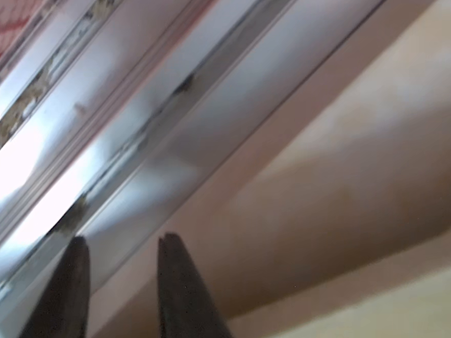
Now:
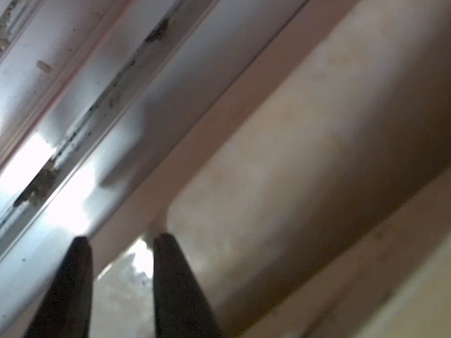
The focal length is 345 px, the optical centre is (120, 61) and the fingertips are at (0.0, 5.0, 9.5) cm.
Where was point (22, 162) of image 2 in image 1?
[56, 196]
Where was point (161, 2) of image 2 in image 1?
[189, 59]
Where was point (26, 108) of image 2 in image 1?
[61, 145]
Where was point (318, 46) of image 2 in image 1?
[327, 108]
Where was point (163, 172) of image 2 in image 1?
[183, 214]
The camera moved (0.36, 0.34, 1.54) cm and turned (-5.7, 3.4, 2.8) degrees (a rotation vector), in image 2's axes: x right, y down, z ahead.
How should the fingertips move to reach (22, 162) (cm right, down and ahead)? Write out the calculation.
In image 1: (56, 196)
Lens distortion: small
Without the rotation = (56, 196) rotated by (5.7, -3.4, -2.8) degrees = (43, 162)
Shift in x = 43 - 22 = 21 px
Pixels from centre = 43 - 120 = -77 px
Depth = (focal length * move right - pixels from centre * move ahead) / shift = (345 * 0.36 - (-77) * 1.54) / 21 = (124.2 - (-118.58)) / 21 = 242.78 / 21 = 11.6 cm
Right of the camera ~ -3.3 cm
Down from the camera ~ 3.2 cm
From the fingertips = (right, down, depth) - fingertips = (-3.3, 3.2, 11.6) - (0.0, 5.0, 9.5) = (-3.3, -1.8, 2.1) cm
Is that point where the fingertips would close? no
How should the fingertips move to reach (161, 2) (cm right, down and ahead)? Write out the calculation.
In image 1: (189, 59)
Lens distortion: small, but non-square pixels can throw off triangulation
Estimated depth ~ 9.6 cm
Right of the camera ~ 1.2 cm
Down from the camera ~ -1.5 cm
From the fingertips = (right, down, depth) - fingertips = (1.2, -1.5, 9.6) - (0.0, 5.0, 9.5) = (1.2, -6.5, 0.1) cm
Is that point where the fingertips would close? no
